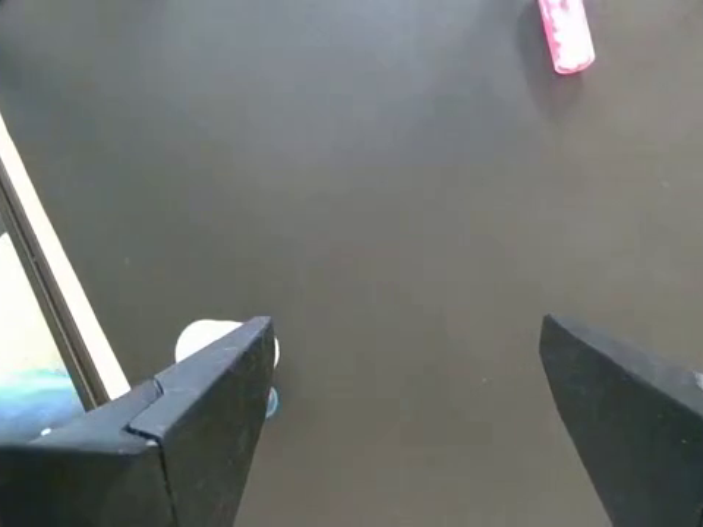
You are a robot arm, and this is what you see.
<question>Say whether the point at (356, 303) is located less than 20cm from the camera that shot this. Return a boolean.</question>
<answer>False</answer>
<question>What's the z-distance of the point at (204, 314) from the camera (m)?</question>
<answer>0.320m</answer>
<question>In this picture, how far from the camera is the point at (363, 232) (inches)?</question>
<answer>11.8in</answer>
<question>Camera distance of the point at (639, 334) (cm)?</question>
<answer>24.6cm</answer>
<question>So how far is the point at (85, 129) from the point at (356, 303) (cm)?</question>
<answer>26.2cm</answer>
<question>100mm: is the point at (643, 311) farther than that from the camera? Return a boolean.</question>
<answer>True</answer>
